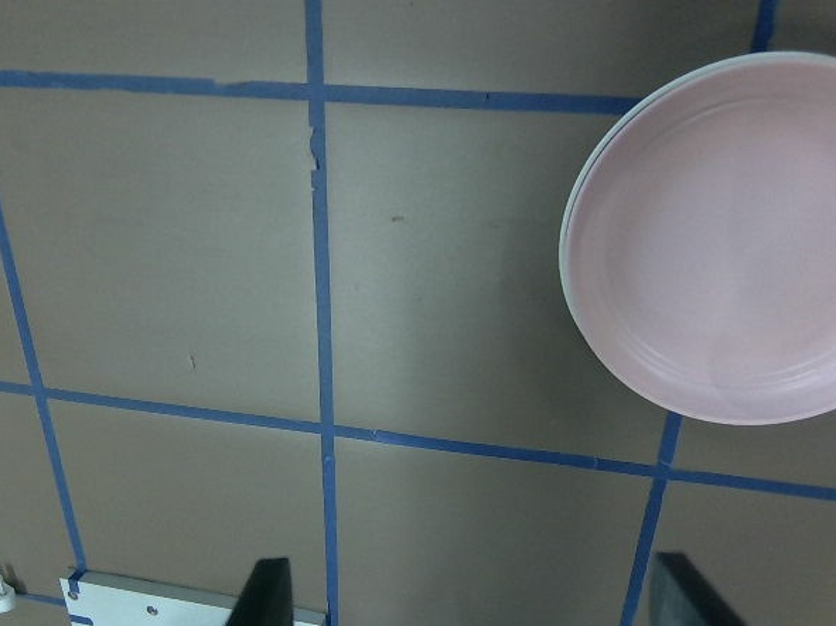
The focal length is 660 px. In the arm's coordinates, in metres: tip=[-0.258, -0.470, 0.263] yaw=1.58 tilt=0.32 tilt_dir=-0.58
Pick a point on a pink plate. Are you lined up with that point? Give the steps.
Pink plate: pixel (713, 233)
Where the gripper would land: (517, 270)
Offset right in the image ≈ 0.112 m
Offset up in the image ≈ 0.027 m
Image right, in the arm's axes = (cos(yaw), sin(yaw)) = (cos(1.58), sin(1.58)) = (-0.009, 1.000)
Image up, in the arm's axes = (-sin(yaw), cos(yaw)) = (-1.000, -0.009)
Move = offset right × image right + offset up × image up = 0.112 × (-0.009, 1.000) + 0.027 × (-1.000, -0.009) = (-0.028, 0.112) m
New position = tip + move = (-0.258, -0.470) + (-0.028, 0.112) = (-0.286, -0.358) m
Length of the move = √((-0.028)² + 0.112²) = 0.115 m
Lined up (within 0.02 m)? 0.115 ≥ 0.02, so no
